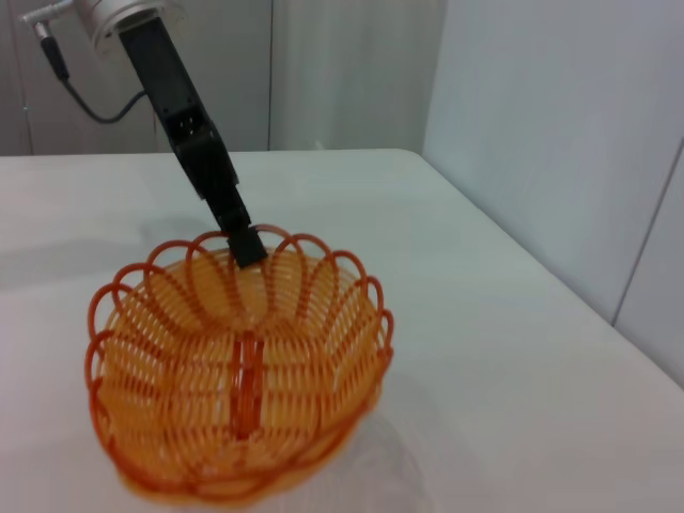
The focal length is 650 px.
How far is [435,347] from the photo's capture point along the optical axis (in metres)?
0.520

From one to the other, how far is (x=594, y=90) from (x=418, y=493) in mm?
399

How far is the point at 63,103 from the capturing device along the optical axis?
1.496 m

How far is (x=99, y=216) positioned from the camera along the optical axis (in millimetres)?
629

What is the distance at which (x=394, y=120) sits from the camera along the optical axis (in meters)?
0.995

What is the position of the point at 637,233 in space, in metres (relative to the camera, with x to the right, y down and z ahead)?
(0.247, -0.021, 0.559)

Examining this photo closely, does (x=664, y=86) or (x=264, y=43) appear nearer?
(x=664, y=86)

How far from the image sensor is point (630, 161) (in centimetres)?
56.1

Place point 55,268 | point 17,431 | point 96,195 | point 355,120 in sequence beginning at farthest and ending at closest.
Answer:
1. point 355,120
2. point 96,195
3. point 55,268
4. point 17,431

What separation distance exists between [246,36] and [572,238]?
1086 mm

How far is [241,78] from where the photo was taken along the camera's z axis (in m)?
1.552

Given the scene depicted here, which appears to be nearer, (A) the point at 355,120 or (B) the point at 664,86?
(B) the point at 664,86

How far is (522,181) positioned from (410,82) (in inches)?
12.03

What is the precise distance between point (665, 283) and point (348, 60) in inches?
30.16

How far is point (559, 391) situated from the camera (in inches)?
19.50

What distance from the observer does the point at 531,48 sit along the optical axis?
26.55 inches

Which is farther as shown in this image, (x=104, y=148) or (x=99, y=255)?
(x=104, y=148)

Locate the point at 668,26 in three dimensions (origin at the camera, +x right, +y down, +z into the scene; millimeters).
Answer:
(251, -183, 513)

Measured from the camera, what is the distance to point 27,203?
635 mm

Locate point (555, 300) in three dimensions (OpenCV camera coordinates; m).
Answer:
(0.193, 0.040, 0.609)

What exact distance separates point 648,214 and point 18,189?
59.4cm

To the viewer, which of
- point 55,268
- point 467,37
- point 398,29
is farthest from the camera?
point 398,29

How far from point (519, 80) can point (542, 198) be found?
0.131 m
